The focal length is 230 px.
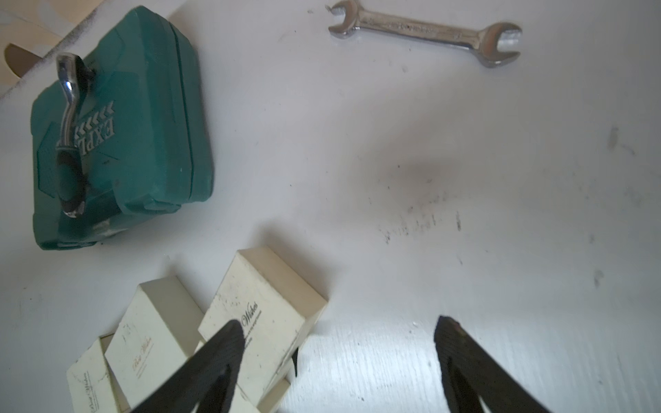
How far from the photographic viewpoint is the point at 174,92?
0.745ft

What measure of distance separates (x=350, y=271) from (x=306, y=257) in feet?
0.134

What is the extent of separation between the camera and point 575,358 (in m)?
0.134

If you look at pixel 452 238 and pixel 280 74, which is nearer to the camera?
pixel 452 238

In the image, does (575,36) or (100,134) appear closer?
(575,36)

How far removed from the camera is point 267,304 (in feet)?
0.559

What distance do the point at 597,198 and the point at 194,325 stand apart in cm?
32.4

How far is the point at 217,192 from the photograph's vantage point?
0.242 metres

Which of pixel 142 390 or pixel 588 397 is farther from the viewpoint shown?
pixel 142 390

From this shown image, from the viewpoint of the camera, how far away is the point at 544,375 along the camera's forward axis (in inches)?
5.45

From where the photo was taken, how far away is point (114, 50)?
0.775ft

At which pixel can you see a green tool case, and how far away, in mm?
(150,118), 211 mm

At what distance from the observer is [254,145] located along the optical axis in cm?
22.9

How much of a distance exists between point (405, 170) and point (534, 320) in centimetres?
11.9

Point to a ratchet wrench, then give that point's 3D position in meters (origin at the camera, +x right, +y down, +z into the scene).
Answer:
(69, 118), at (-0.259, -0.079, 0.227)

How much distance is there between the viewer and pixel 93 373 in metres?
0.249

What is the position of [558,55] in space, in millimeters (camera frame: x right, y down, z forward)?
(145, -89, 148)

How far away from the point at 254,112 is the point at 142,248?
209 mm

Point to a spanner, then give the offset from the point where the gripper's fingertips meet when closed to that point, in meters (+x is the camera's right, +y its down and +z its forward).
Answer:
[425, 30], offset (0.071, -0.175, 0.083)

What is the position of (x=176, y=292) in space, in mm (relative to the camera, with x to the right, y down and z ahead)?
(-163, 86, 242)
